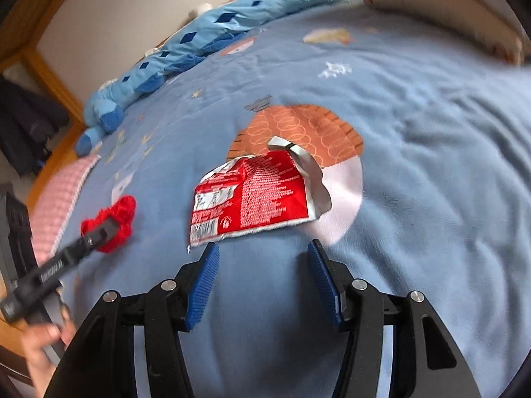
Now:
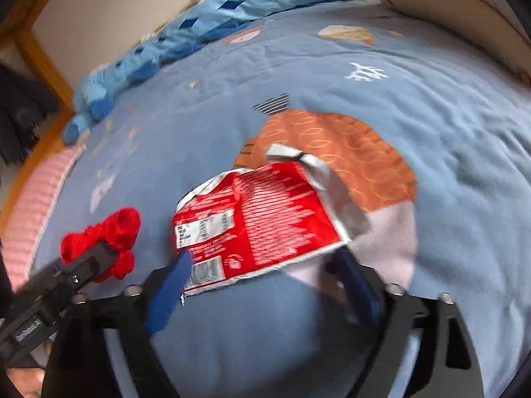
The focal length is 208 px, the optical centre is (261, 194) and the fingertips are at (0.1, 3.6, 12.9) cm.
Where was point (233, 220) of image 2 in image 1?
[234, 193]
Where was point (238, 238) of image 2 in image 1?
[233, 206]
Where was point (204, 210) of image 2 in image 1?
[217, 184]
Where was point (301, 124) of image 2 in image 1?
[278, 115]
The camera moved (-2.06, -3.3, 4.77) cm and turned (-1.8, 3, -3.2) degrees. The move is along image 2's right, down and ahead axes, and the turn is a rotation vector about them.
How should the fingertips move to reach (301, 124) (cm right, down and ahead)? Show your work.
Same point in image 1: (278, 115)
Lens distortion: small
Corrected for the turn = (278, 115) rotated by (1.8, -3, 3.2) degrees = (272, 109)
Shift in x = 272 - 301 = -29 px
Pixels from centre = 272 - 261 = 11 px
Depth = (focal length × move right - pixels from centre × move ahead) / shift = (208 × (-2.06) - 11 × 4.77) / (-29) = (-428.48 - 52.47) / (-29) = -480.95 / (-29) = 16.6 cm
Right of the camera ≈ 3.3 cm
Down from the camera ≈ -5.9 cm
Offset = (right, down, depth) - fingertips = (3.3, -5.9, 16.6) - (0.1, 3.6, 12.9) = (3.2, -9.5, 3.7) cm
Would closing now pinch that exact spot? no
